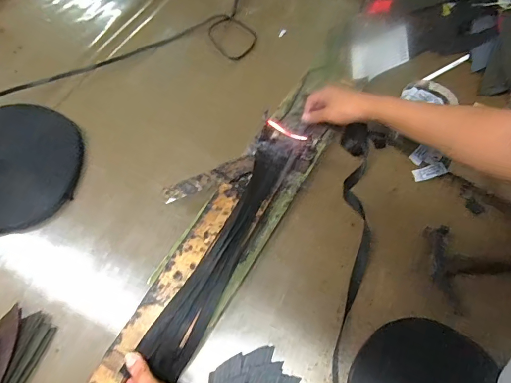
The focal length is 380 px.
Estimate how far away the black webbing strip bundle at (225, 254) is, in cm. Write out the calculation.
Endpoints: (294, 140), (153, 372)
True span ≈ 37.5 cm
Apparent span = sqrt((294 - 153)^2 + (372 - 140)^2) = 271 px
Depth = focal length * true span / apparent span = 380 * 37.5 / 271 = 52.6 cm
